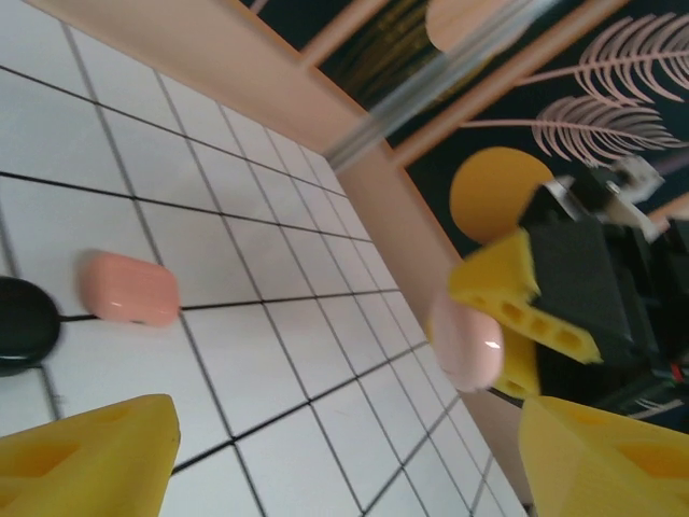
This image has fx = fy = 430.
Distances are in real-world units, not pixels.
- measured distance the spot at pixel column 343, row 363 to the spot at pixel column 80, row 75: 14.4 in
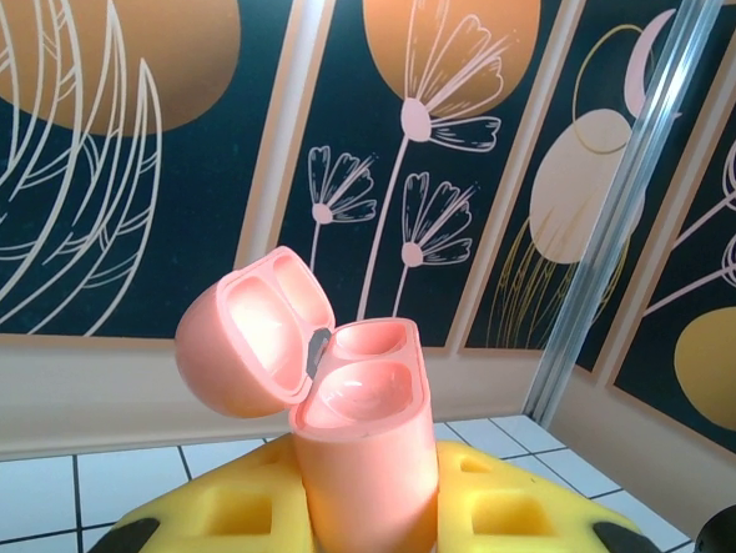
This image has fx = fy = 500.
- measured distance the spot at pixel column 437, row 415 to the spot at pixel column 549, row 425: 10.4 in
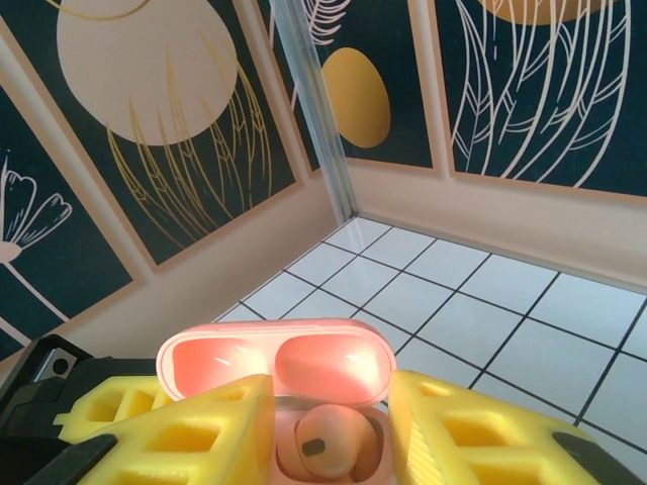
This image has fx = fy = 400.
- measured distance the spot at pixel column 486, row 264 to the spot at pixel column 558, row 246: 3.9 in
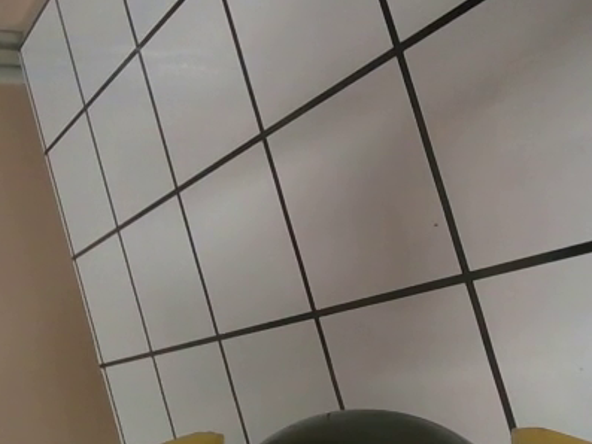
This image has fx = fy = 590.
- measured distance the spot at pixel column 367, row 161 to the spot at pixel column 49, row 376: 17.1 in
